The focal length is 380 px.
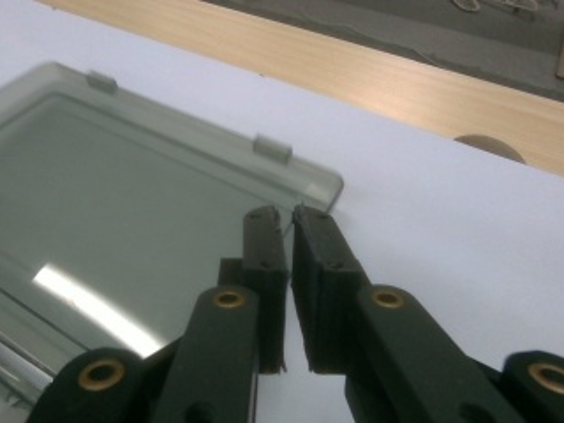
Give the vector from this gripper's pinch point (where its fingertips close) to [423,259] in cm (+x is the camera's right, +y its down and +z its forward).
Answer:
(6.7, 1.6, 7.3)

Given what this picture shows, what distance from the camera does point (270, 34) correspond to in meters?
0.324

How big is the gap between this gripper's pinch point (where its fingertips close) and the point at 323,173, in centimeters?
10.7

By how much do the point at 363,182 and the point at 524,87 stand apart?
4.415ft

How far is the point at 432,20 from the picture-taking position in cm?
148.7

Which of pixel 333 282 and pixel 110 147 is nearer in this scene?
pixel 333 282

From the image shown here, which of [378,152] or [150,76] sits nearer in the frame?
[378,152]

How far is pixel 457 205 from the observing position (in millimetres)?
205

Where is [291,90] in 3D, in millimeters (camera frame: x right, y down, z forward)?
(6, -79, 253)

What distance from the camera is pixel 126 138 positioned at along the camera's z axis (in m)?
0.220

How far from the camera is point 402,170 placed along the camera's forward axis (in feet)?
0.712

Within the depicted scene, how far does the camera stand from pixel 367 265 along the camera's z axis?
18.3cm

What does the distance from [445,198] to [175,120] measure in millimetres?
160

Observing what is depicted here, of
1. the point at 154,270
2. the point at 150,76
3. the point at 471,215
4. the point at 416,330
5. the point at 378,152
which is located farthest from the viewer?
the point at 150,76

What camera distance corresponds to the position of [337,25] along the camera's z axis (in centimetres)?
146.7

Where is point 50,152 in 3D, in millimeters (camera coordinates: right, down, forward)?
(-135, -34, 211)

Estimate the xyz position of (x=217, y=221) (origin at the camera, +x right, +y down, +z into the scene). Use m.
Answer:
(-0.033, 0.005, 0.191)

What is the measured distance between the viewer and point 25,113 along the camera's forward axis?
22.9 cm

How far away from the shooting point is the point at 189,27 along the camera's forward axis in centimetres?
32.7

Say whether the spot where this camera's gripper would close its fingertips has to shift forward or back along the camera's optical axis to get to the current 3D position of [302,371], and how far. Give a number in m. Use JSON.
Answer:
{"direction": "forward", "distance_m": 0.041}

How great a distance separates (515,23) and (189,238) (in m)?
1.733

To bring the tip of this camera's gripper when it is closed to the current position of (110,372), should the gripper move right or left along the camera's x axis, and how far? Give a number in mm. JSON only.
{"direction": "left", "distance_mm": 25}

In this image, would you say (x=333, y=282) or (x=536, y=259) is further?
(x=536, y=259)

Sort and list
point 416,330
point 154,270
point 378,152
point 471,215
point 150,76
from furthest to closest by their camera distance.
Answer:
point 150,76, point 378,152, point 471,215, point 154,270, point 416,330

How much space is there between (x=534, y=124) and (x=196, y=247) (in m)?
0.240

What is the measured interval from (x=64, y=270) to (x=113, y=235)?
1.07 inches

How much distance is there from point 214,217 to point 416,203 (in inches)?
4.12
